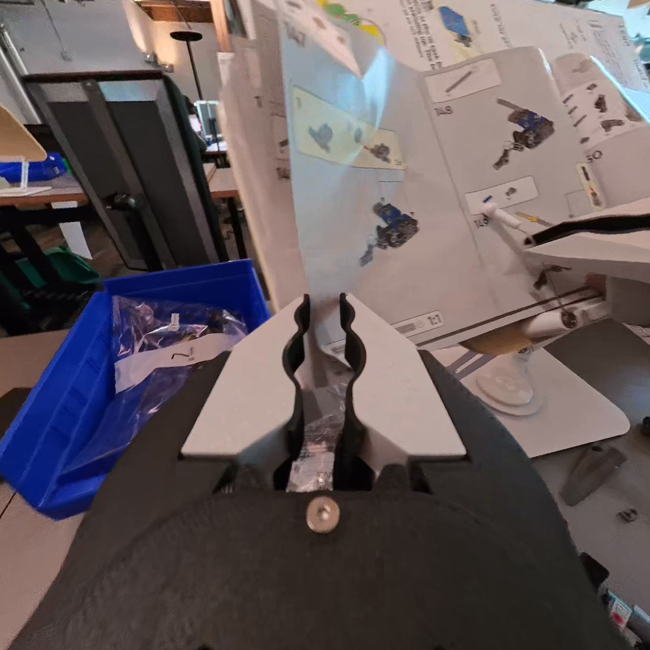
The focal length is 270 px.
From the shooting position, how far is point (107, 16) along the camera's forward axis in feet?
14.88

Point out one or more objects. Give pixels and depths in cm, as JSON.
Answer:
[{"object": "blue bin", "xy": [70, 387], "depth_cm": 27.1}, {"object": "lifted page", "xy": [334, 197], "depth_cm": 16.2}, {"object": "propped instruction booklet", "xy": [457, 211], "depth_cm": 19.3}, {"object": "numbered label", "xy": [176, 355], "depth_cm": 34.1}]

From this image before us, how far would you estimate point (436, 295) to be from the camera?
0.599ft

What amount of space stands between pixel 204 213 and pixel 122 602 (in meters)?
0.52

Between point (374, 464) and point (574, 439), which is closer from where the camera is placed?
point (374, 464)

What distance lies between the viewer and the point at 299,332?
103mm

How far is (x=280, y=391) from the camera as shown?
7.9 cm

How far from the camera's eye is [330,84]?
0.15 metres

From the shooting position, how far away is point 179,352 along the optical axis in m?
0.34

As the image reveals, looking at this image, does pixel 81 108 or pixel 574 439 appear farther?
pixel 81 108

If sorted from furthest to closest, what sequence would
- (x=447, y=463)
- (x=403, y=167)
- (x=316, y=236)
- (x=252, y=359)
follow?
(x=403, y=167) → (x=316, y=236) → (x=252, y=359) → (x=447, y=463)

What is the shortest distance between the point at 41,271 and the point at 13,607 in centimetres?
228.6

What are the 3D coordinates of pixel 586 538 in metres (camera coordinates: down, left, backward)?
(0.183, -0.225, -0.234)

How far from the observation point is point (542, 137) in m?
0.20

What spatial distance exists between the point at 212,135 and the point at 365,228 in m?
3.60

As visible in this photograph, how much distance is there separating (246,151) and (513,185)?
0.19 meters

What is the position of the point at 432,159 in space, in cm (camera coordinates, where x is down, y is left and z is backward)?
(-11.8, -7.6, -19.5)

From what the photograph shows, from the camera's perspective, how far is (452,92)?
207mm
